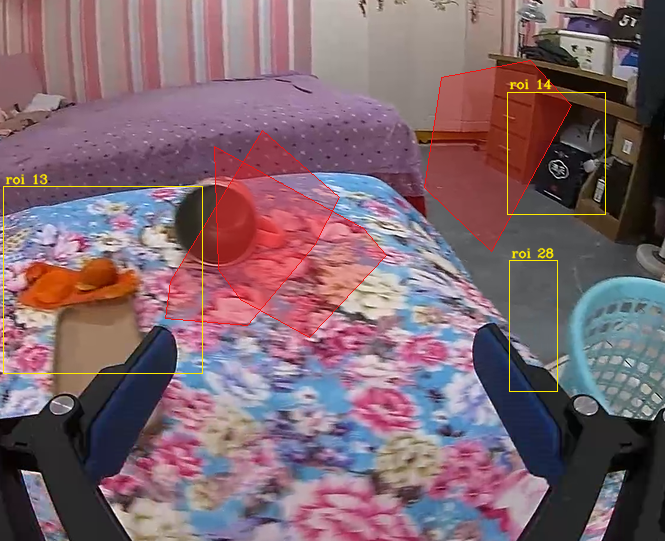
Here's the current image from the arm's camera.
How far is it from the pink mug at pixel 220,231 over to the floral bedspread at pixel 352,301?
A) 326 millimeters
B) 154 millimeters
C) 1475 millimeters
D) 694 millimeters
B) 154 millimeters

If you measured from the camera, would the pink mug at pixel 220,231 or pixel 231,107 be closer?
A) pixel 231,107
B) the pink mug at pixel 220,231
B) the pink mug at pixel 220,231

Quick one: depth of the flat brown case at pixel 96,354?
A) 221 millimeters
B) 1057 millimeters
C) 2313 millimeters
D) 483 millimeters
A) 221 millimeters

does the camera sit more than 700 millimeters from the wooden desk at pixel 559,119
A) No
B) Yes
B) Yes

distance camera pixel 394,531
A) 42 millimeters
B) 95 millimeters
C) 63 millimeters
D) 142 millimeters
D) 142 millimeters

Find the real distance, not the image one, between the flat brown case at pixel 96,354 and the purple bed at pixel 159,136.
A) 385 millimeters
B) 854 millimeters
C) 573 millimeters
B) 854 millimeters

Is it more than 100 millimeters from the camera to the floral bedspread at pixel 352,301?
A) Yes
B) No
A) Yes

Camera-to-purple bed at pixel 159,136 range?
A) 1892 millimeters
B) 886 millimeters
B) 886 millimeters

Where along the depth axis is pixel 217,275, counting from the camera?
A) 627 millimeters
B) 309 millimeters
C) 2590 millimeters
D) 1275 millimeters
B) 309 millimeters

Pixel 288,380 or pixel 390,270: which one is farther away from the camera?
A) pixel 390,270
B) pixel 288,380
A) pixel 390,270

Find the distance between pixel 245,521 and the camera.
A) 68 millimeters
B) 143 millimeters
B) 143 millimeters

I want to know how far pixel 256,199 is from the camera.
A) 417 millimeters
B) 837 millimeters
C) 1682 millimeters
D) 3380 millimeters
A) 417 millimeters

